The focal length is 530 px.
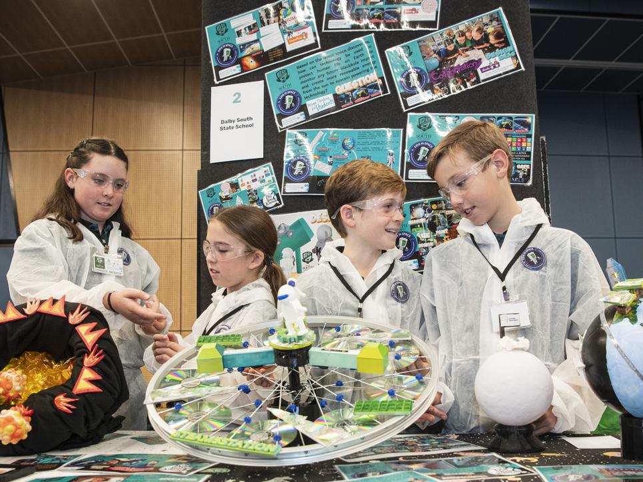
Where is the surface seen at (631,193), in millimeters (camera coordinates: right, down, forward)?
(3930, -599, 6486)

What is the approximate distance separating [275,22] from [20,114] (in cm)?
432

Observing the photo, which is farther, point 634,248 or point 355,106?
point 634,248

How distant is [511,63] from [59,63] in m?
4.72

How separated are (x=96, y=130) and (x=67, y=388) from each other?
4933mm

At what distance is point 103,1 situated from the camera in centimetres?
448

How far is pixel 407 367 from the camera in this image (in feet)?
4.15

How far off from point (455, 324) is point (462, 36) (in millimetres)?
1455

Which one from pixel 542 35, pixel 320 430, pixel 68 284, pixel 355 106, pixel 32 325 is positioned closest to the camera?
pixel 320 430

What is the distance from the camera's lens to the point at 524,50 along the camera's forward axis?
8.09ft

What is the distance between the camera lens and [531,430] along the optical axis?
4.10 feet

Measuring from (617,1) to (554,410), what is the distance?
4.88 metres

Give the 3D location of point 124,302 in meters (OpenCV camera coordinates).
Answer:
(-0.66, 0.21, 1.83)

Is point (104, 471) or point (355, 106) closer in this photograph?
point (104, 471)

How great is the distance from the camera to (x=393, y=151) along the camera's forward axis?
245cm

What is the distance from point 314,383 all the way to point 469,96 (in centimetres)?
170

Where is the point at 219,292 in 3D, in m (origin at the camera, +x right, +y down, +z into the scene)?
(-0.42, 0.22, 2.23)

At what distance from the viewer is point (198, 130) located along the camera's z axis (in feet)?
18.6

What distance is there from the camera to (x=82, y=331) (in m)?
1.47

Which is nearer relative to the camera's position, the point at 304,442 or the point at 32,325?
the point at 304,442

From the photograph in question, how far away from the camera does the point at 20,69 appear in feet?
18.0

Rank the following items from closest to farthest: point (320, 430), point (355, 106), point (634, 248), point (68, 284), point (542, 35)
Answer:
1. point (320, 430)
2. point (68, 284)
3. point (355, 106)
4. point (542, 35)
5. point (634, 248)

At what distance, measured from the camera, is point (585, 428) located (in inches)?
60.8
